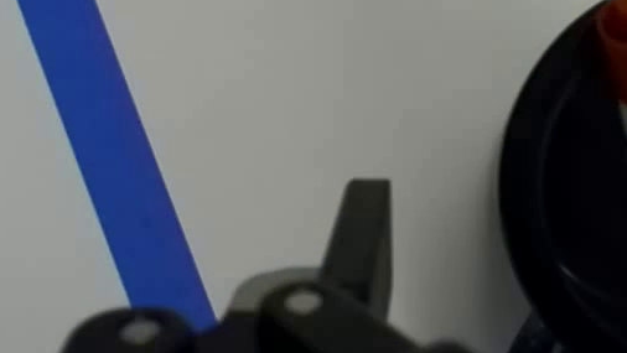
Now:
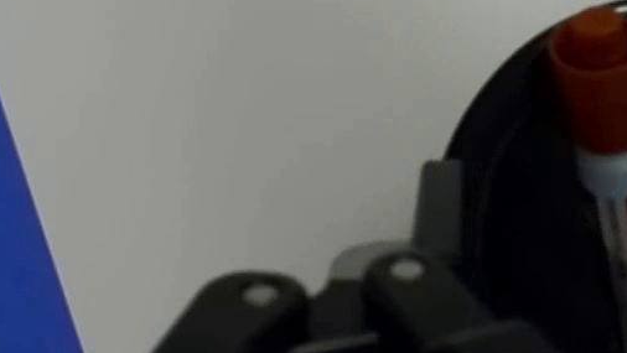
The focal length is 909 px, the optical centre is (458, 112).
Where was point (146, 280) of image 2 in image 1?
[253, 222]
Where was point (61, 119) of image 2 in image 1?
[173, 85]
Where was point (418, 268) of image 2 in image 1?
on the gripper
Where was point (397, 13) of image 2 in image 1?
out of view
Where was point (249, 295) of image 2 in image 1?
on the gripper
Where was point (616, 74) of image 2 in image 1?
out of view
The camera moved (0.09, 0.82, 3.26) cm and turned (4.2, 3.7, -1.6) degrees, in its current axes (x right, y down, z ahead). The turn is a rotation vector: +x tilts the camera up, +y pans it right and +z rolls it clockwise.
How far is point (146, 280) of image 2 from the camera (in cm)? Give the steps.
In image 1: (253, 222)
Lens distortion: small
With the camera's turn undone = (253, 222) rotated by (-4.2, -3.7, 1.6) degrees = (183, 286)
Shift in x = 183 - 146 = 37 px
Pixels from centre = 183 - 458 = -275 px
Depth = (focal length * move right - pixels from centre * move ahead) / shift = (909 * 0.09 - (-275) * 3.26) / 37 = (81.81 - (-896.5)) / 37 = 978.31 / 37 = 26.4 cm
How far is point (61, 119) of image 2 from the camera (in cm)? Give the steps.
In image 1: (173, 85)
Lens distortion: small
With the camera's turn undone = (173, 85) rotated by (-4.2, -3.7, 1.6) degrees = (107, 143)
Shift in x = 107 - 61 = 46 px
Pixels from centre = 107 - 458 = -351 px
Depth = (focal length * move right - pixels from centre * move ahead) / shift = (909 * 0.09 - (-351) * 3.26) / 46 = (81.81 - (-1144.26)) / 46 = 1226.07 / 46 = 26.7 cm
